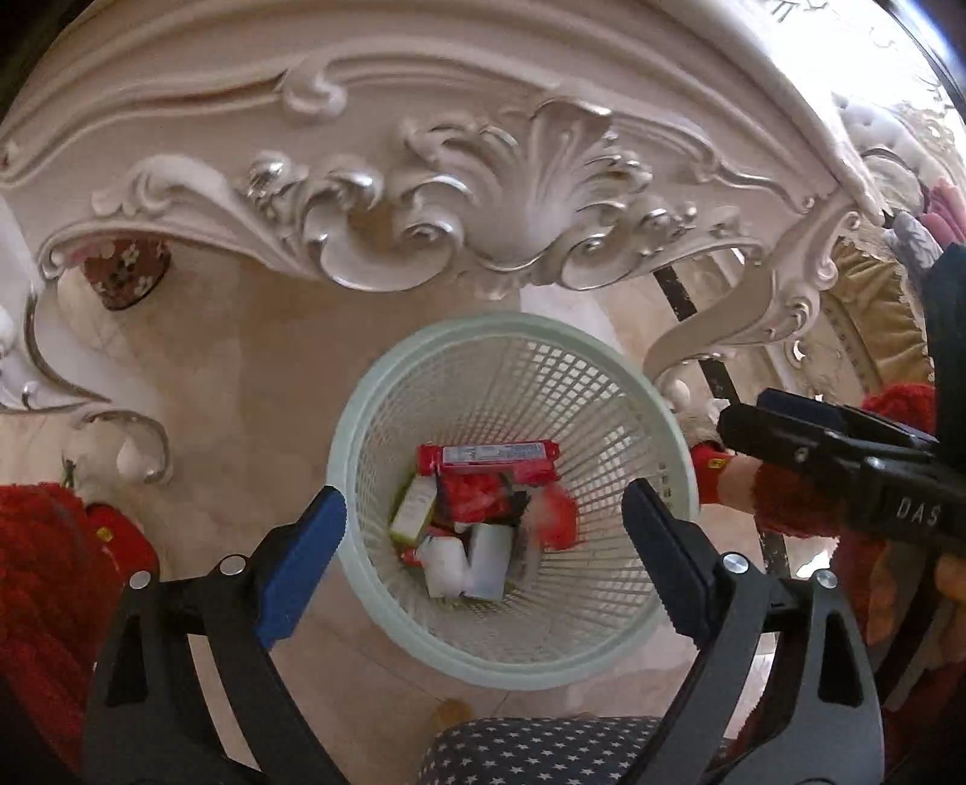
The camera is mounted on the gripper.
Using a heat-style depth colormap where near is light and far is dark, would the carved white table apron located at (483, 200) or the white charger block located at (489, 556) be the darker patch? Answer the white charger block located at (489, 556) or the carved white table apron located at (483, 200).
the white charger block

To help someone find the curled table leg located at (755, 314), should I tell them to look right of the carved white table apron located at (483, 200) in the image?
yes

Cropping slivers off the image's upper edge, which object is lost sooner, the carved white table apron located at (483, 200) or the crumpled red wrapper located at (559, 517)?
the carved white table apron

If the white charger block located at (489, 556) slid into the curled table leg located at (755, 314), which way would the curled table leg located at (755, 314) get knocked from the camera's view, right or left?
right

